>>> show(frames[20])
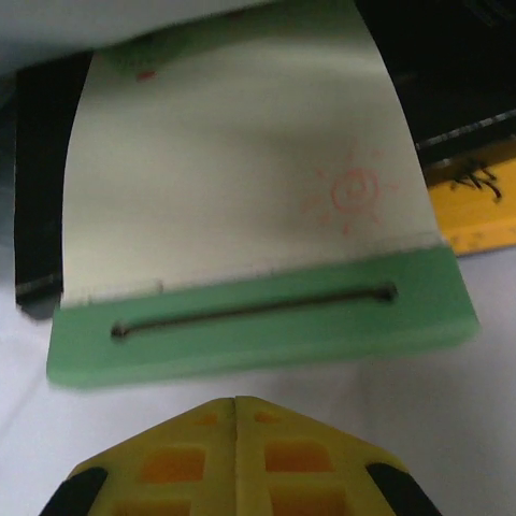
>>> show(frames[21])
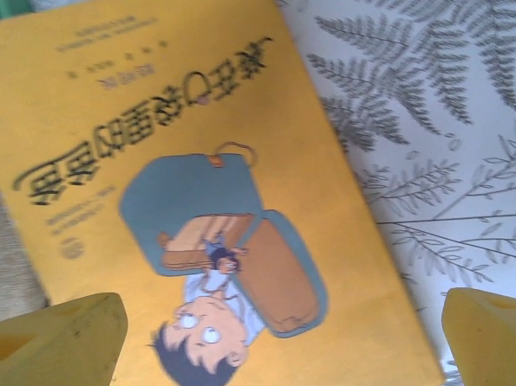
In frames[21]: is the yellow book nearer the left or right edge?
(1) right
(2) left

2

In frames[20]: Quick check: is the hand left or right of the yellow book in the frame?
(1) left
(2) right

1

